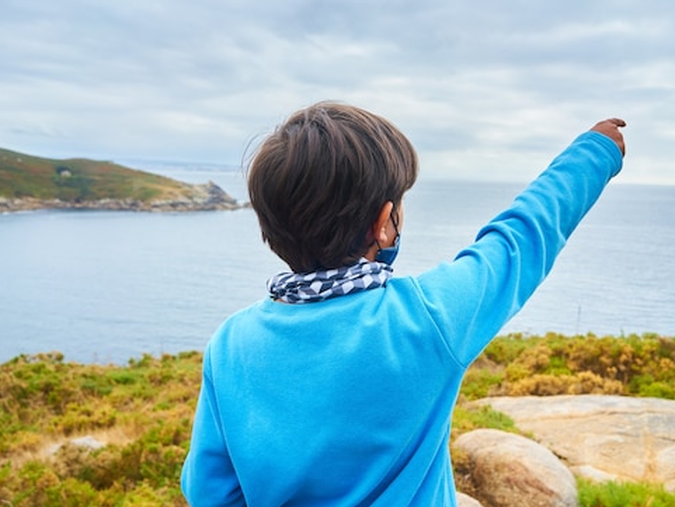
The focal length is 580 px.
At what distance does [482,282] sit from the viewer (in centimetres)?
126

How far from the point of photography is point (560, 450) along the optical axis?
621cm

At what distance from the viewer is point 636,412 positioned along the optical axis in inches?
274

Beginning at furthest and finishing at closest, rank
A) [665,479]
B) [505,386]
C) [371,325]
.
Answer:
[505,386] > [665,479] > [371,325]

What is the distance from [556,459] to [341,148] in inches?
196

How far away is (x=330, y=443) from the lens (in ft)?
4.09

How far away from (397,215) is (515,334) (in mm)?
17818

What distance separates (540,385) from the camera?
952cm

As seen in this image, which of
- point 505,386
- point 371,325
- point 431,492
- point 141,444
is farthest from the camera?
point 505,386

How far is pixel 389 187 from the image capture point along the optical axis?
134cm

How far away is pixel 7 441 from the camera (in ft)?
31.1

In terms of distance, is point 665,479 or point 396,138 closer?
point 396,138

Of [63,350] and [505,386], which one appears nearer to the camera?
[505,386]

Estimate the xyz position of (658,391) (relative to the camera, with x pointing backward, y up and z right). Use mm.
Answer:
(-8615, -2053, 4802)

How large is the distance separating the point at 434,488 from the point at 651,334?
1140 cm

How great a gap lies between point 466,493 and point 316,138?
471 centimetres

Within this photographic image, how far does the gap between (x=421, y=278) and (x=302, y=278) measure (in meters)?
0.27

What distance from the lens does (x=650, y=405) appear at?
7192 millimetres

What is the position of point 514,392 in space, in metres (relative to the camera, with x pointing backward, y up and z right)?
(-9.59, -2.29, 2.92)

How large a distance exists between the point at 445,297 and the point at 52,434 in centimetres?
1088

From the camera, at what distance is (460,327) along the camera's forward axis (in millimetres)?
1226

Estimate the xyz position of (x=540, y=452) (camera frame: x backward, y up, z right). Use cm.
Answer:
(-528, -181, 185)
